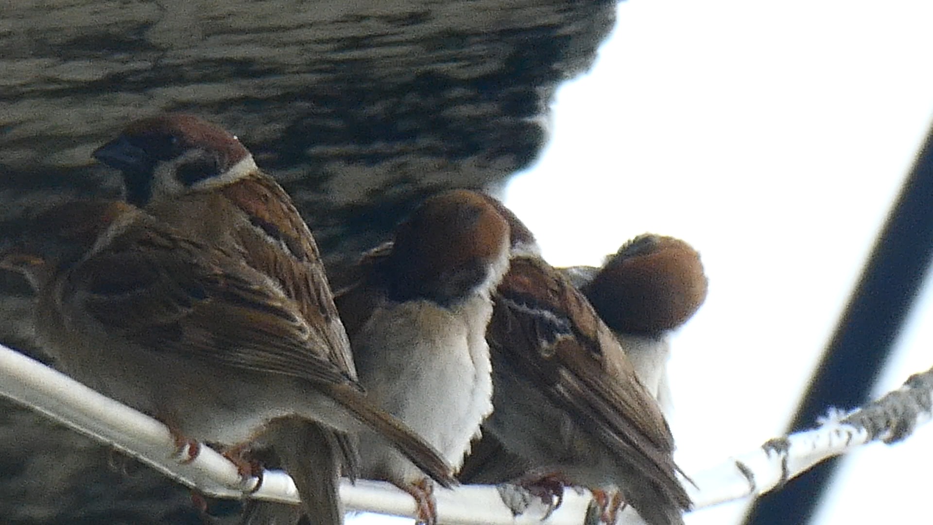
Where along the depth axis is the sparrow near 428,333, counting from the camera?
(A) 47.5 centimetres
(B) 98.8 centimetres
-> (A)
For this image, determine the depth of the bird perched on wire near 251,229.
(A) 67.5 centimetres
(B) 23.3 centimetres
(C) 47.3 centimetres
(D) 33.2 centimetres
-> (C)
